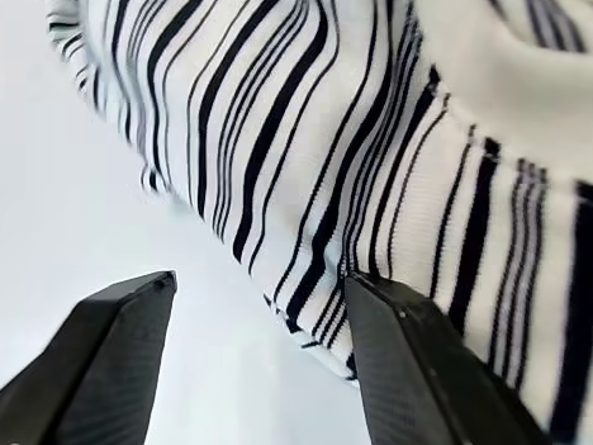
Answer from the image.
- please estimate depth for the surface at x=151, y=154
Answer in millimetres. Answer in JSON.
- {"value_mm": 134}
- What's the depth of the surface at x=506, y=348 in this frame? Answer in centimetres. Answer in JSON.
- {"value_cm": 7.6}
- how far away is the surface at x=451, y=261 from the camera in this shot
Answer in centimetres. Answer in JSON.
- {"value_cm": 8.7}
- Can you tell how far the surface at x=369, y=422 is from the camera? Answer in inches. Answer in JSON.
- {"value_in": 3.1}
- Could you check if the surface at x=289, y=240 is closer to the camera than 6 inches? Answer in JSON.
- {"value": true}
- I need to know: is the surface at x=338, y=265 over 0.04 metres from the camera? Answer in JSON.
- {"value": true}
